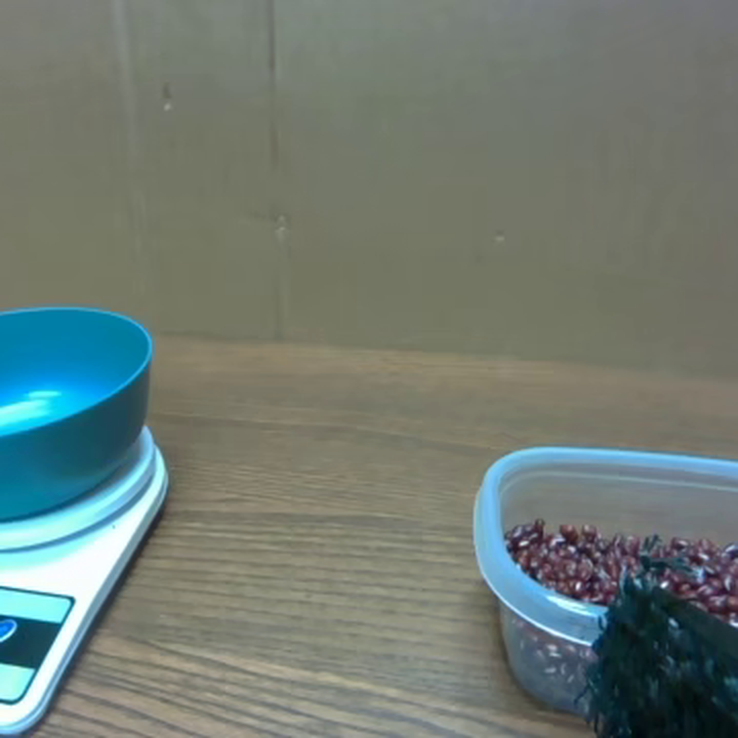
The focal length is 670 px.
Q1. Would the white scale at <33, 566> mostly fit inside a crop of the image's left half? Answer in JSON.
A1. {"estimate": "yes"}

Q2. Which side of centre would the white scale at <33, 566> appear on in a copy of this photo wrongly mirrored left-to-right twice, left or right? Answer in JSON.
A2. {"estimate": "left"}

